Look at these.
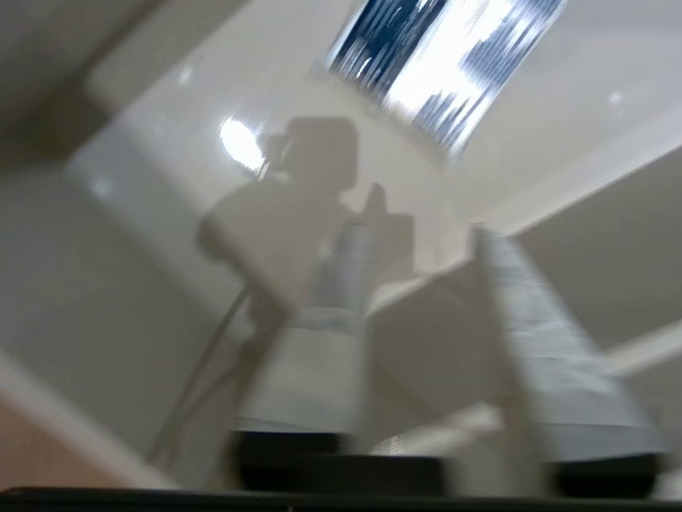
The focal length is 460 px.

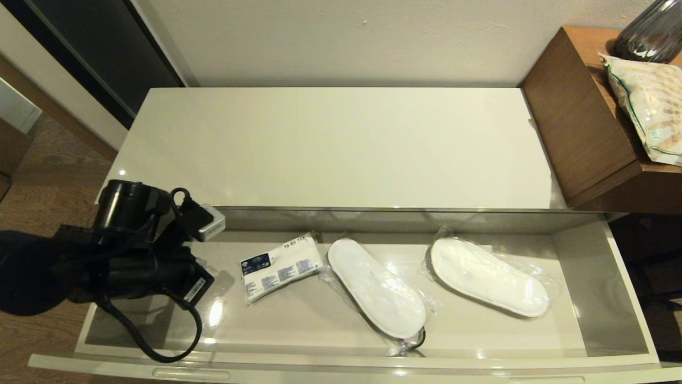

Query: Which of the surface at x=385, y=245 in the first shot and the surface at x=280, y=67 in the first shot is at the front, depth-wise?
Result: That's the surface at x=280, y=67 in the first shot.
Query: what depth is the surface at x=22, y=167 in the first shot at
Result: Maybe 13.1 in.
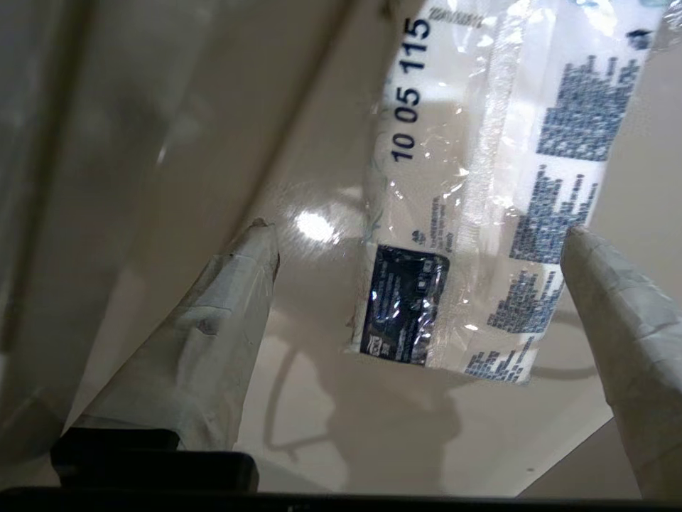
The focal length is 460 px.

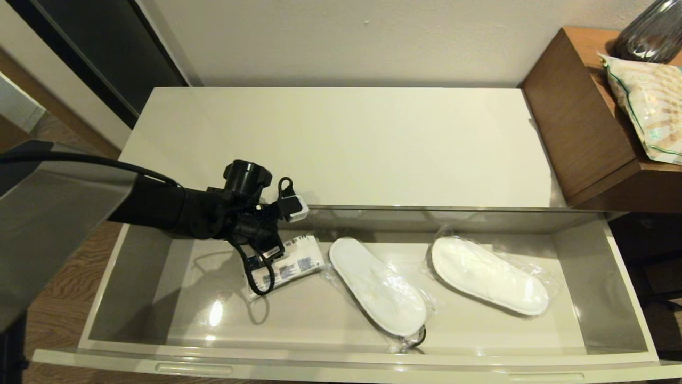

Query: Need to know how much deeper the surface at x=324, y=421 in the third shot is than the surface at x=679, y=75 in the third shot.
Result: About 5.2 in.
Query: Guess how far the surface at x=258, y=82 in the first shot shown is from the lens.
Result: Depth: 12.3 in.
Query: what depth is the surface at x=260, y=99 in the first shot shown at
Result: It's 12.5 in away.
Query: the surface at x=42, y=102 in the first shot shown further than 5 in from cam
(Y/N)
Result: Y
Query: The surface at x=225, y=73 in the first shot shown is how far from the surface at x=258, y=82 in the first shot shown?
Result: About 0.9 in, straight-line.
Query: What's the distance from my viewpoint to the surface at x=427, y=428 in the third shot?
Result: 12.5 in, roughly.
